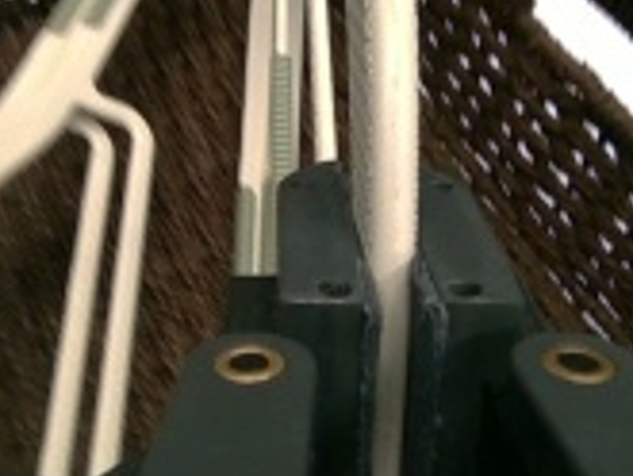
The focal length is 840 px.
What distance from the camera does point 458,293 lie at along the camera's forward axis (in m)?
0.09

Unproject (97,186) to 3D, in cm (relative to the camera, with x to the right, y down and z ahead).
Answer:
(-7.6, -1.8, 28.4)

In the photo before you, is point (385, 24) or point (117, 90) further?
point (117, 90)

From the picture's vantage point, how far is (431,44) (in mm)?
295

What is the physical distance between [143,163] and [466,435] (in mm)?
222

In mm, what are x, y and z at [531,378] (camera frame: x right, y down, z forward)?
(18, 12, 74)

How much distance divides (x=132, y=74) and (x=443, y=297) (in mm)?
252

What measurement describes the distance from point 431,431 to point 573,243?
199 mm

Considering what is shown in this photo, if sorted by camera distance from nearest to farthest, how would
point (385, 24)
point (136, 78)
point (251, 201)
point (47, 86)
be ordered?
point (385, 24)
point (47, 86)
point (251, 201)
point (136, 78)

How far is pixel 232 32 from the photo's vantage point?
32.4cm

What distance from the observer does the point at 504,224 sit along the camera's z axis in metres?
0.29

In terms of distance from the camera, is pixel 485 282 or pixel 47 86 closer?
pixel 485 282

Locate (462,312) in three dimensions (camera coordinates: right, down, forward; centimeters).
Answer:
(1.4, 0.7, 8.1)

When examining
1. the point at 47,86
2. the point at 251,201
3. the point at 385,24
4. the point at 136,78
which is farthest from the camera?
the point at 136,78

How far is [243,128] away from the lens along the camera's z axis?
300mm

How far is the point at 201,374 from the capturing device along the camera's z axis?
72 millimetres

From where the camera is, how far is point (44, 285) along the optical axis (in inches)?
10.58

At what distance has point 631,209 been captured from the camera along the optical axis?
0.787ft

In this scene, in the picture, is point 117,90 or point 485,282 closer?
point 485,282

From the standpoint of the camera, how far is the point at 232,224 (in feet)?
0.93

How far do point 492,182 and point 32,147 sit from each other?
0.16 metres

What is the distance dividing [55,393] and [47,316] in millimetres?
27
